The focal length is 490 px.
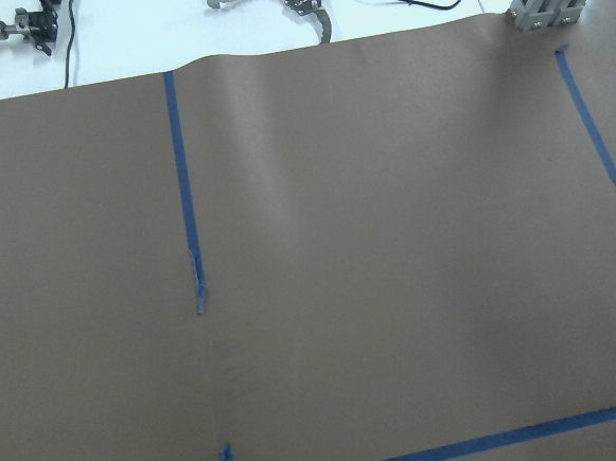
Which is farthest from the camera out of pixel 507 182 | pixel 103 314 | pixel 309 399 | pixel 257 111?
pixel 257 111

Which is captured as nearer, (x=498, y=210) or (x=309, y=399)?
(x=309, y=399)

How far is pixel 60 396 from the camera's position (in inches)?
15.71

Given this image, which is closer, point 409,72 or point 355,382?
point 355,382

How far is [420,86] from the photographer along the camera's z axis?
0.499 meters

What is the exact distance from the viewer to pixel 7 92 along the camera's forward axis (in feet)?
1.995

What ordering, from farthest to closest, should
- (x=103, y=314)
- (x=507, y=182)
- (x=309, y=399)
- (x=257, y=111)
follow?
(x=257, y=111), (x=507, y=182), (x=103, y=314), (x=309, y=399)

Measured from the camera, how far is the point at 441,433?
0.383 meters

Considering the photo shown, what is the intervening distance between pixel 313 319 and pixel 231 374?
0.265 ft

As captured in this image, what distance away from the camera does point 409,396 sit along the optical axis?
0.393 metres

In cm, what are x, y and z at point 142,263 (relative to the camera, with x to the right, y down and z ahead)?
(-14.7, 2.9, 43.8)

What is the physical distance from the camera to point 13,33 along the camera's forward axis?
2.012 ft

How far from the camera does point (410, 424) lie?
386 mm

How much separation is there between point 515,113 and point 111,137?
396 mm

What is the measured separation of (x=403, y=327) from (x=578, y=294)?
0.155 m

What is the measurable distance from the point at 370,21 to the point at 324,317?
0.418m

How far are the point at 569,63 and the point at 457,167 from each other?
175mm

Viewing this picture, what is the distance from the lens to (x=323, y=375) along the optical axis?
15.77 inches

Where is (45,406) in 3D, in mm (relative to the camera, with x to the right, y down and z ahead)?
(-212, 142, 397)

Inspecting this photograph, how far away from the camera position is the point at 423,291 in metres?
0.424

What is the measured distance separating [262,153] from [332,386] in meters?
0.224

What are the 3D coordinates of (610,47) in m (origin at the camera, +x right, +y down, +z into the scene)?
(0.315, -0.191, 0.512)
